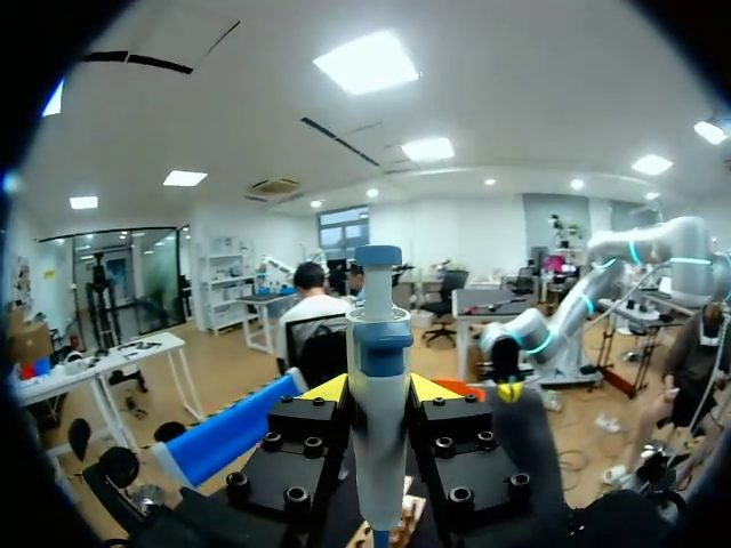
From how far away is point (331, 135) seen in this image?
2.327 metres

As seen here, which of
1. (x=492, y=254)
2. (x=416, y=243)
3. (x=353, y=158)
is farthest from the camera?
(x=416, y=243)

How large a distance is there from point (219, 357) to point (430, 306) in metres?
2.990

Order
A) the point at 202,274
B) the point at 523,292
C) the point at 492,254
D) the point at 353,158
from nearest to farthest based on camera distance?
the point at 353,158
the point at 202,274
the point at 523,292
the point at 492,254

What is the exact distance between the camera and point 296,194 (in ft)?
14.557

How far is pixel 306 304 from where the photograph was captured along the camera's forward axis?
4.255 ft

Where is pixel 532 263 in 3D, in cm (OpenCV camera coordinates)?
(333.8, -49.2, 445.3)

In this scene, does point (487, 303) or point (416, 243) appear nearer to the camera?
point (487, 303)

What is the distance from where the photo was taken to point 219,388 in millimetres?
1977

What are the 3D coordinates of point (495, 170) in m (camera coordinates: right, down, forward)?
(1.918, -1.887, 3.314)

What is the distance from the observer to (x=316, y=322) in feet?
4.062

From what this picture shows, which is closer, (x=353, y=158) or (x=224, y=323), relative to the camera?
(x=353, y=158)

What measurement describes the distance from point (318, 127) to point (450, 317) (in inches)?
131.63

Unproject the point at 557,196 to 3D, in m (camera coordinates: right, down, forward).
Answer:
(4.010, -1.985, 4.036)

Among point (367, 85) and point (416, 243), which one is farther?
point (416, 243)

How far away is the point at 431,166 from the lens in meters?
3.517

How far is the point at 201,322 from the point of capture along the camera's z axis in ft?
12.614

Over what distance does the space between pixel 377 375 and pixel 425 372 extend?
98.96 inches

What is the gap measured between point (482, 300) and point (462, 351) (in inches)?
20.56

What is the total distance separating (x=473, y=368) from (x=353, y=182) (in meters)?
3.555

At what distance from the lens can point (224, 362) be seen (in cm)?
260.3

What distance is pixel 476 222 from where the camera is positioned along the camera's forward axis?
4813mm

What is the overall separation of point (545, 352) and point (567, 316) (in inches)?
5.15
